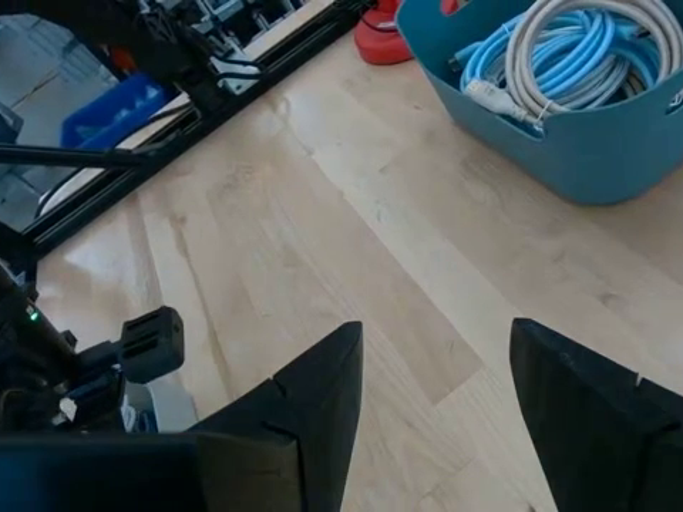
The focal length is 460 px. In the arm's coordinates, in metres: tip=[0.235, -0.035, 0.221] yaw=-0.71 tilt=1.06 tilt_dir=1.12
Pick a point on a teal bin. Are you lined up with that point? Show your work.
Teal bin: at (608, 150)
Where the gripper would land if lowered straight down: (561, 498)
Offset right in the image ≈ 0.081 m
Offset up in the image ≈ 0.188 m
Image right, in the arm's axes = (cos(yaw), sin(yaw)) = (cos(-0.71), sin(-0.71)) = (0.758, -0.652)
Image up, in the arm's axes = (-sin(yaw), cos(yaw)) = (0.652, 0.758)
Move = offset right × image right + offset up × image up = 0.081 × (0.758, -0.652) + 0.188 × (0.652, 0.758) = (0.184, 0.090) m
Goal = tip + move = (0.235, -0.035) + (0.184, 0.090) = (0.419, 0.055) m
Distance to move = √(0.184² + 0.090²) = 0.205 m
Lined up (within 0.02 m)? 0.205 ≥ 0.02, so no
